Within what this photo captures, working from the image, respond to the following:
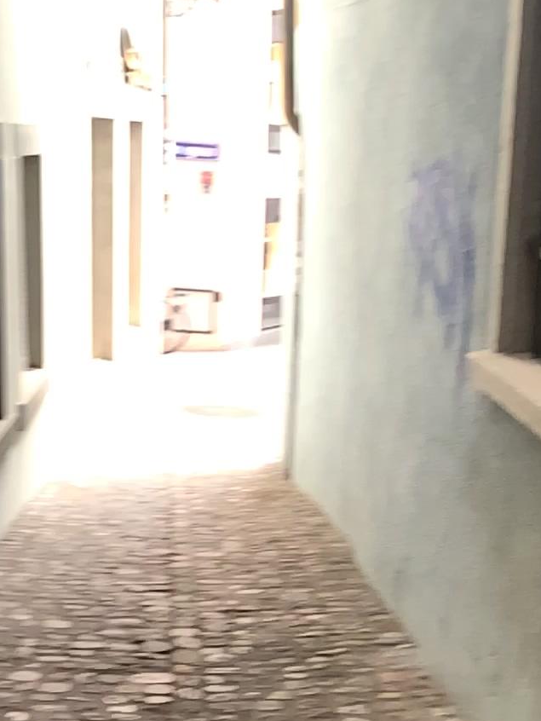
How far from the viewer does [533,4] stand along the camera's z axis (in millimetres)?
4148

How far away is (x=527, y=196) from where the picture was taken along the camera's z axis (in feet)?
13.7

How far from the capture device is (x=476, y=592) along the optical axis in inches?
162

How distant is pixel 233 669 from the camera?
4608mm
